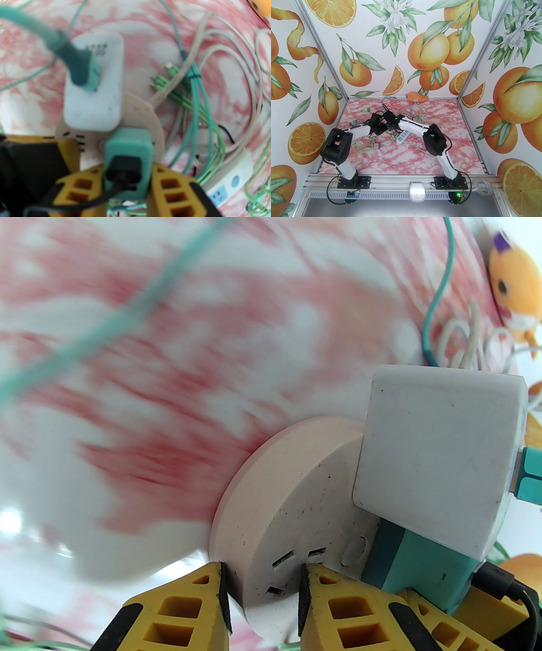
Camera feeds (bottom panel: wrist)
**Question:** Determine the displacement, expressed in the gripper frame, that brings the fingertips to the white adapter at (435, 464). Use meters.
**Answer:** right 0.050, up 0.046, back 0.009

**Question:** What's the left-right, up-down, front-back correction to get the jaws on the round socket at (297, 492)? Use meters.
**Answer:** right 0.015, up 0.032, forward 0.001

